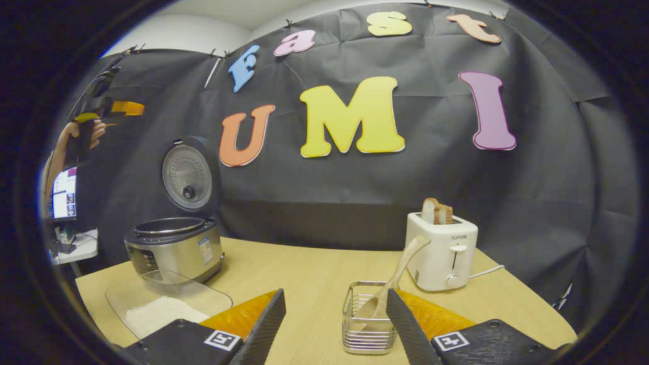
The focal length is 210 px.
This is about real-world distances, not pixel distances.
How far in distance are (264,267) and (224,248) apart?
28.3 cm

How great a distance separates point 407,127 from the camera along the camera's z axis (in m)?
0.589

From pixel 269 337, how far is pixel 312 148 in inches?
27.04

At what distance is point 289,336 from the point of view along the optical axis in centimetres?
22.5

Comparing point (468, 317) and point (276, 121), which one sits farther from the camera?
point (276, 121)

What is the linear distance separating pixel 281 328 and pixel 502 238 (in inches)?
26.81

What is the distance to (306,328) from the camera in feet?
0.807

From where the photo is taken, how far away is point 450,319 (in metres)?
0.069

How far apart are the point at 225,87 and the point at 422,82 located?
1.015m

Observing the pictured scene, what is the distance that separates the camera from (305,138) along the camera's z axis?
2.435 feet

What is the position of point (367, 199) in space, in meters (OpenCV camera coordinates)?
(0.134, 0.058, 0.631)

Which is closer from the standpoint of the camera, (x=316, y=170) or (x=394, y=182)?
(x=394, y=182)

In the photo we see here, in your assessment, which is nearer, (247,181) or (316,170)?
(316,170)

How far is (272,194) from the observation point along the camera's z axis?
772mm

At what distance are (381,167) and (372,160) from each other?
0.040 m

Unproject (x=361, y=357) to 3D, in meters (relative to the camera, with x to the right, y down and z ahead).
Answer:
(0.047, 0.252, 0.170)

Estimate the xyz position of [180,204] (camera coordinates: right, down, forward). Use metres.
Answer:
(-0.447, 0.051, 0.526)

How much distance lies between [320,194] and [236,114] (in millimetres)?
657

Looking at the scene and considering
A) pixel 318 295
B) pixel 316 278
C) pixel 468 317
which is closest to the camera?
pixel 468 317

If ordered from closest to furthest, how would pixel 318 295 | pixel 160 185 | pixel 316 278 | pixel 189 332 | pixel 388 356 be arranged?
pixel 189 332, pixel 388 356, pixel 318 295, pixel 316 278, pixel 160 185

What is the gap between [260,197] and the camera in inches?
31.25

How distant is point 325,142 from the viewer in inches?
27.82

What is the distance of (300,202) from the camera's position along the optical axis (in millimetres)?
720
